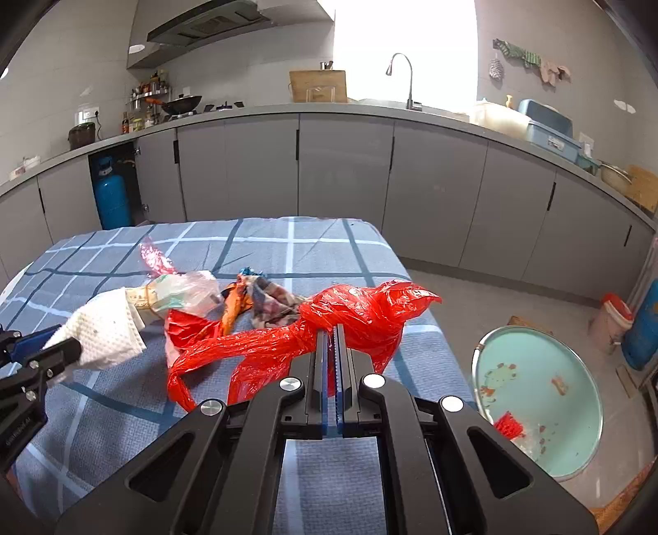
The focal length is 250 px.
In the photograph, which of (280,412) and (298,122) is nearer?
(280,412)

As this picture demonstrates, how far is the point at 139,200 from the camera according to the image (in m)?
1.539

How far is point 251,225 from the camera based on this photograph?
454 mm

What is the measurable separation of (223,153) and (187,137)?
29.4cm

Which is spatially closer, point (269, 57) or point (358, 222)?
point (358, 222)

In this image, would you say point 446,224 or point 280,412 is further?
point 446,224

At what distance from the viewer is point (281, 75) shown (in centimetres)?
134.3

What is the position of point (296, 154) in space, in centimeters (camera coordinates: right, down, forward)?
(-13.5, -53.6, 109.8)

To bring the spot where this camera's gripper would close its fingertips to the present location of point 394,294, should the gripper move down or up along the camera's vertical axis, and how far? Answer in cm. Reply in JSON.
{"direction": "up", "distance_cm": 2.3}

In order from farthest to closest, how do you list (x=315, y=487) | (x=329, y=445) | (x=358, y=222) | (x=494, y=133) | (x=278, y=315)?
1. (x=494, y=133)
2. (x=358, y=222)
3. (x=278, y=315)
4. (x=329, y=445)
5. (x=315, y=487)

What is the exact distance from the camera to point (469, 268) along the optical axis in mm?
1151

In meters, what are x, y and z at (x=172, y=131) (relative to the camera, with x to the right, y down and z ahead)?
(-0.920, -0.833, 1.160)

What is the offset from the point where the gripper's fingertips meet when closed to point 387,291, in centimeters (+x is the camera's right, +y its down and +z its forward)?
(3.2, -2.5, 0.3)

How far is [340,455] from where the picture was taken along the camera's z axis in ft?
0.476

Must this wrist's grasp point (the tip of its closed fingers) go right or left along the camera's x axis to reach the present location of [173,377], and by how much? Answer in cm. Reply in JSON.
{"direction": "left", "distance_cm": 7.5}

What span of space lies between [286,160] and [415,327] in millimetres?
1081

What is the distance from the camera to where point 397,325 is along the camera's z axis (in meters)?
0.125

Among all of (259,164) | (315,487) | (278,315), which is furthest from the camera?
(259,164)

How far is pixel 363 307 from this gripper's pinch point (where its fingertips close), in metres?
0.025

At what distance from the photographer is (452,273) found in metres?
1.196

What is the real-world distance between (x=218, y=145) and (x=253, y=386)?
1382 mm

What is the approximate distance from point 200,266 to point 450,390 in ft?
1.147

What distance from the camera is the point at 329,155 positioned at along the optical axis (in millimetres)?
1063

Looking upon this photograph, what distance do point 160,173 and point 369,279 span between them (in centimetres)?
165.8

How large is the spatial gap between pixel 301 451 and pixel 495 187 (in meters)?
1.192

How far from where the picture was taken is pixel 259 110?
1009 mm

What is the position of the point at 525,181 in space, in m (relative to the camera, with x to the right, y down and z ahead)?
(0.907, -0.401, 0.834)
